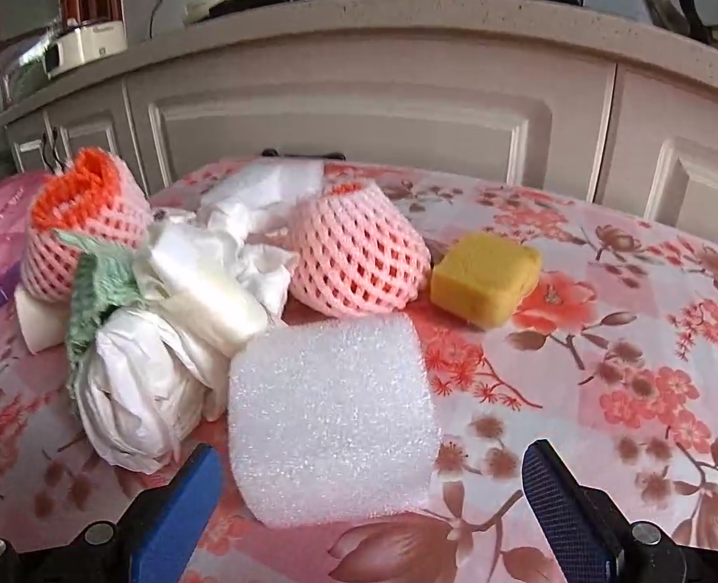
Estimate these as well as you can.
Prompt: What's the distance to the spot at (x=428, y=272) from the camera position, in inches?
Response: It's about 9.2 inches away.

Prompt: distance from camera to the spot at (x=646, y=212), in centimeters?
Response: 37.6 centimeters or so.

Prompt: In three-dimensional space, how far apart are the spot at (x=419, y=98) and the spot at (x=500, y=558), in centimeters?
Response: Straight line: 44.2 centimeters.

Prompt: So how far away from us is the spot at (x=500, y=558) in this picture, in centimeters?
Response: Looks like 12.3 centimeters.

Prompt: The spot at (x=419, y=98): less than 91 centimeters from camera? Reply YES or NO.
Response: YES

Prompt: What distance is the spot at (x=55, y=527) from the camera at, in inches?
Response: Approximately 5.2 inches.

